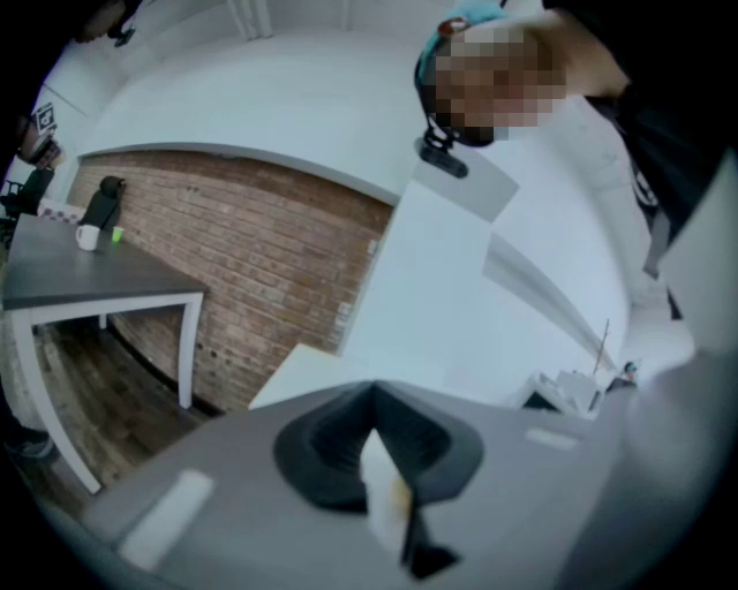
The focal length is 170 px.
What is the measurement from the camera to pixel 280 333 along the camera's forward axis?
70.9 centimetres

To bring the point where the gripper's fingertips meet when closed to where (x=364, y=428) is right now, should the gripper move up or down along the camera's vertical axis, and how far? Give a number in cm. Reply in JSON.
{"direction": "down", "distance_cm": 3.3}

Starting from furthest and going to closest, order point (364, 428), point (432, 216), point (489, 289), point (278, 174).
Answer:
point (489, 289) → point (278, 174) → point (432, 216) → point (364, 428)

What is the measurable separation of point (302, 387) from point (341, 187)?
31.30 inches

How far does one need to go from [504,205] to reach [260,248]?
41.48 inches

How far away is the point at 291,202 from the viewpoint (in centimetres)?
69.4

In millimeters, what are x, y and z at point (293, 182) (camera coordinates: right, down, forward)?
(-360, -524, 689)

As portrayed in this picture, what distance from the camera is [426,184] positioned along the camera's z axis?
578mm

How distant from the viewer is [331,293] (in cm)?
73.6

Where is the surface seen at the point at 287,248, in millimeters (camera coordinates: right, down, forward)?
(-362, -203, 702)

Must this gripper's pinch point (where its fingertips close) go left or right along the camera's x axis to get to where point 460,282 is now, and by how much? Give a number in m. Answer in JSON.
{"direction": "right", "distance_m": 0.331}

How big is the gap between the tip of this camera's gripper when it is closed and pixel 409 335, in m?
0.505

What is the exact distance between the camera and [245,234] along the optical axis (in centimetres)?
67.1

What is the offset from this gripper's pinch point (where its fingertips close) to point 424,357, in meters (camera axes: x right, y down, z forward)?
(0.191, 0.179, 0.490)

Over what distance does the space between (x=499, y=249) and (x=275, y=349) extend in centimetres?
120.0

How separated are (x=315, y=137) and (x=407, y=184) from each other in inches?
17.35

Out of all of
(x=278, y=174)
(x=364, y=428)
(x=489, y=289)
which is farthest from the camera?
(x=489, y=289)

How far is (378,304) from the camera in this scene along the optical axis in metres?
0.573

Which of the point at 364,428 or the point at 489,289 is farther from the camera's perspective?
the point at 489,289

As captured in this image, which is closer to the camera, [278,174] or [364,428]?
[364,428]

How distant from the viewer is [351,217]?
28.87 inches

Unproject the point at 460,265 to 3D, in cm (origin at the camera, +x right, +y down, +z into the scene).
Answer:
(34.1, -11.0, 61.0)

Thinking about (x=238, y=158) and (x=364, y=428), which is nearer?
(x=364, y=428)

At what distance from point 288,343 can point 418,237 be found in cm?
69.0

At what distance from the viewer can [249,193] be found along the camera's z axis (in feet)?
2.173

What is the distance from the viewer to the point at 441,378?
61.5 centimetres

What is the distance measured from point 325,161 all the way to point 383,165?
0.229 meters
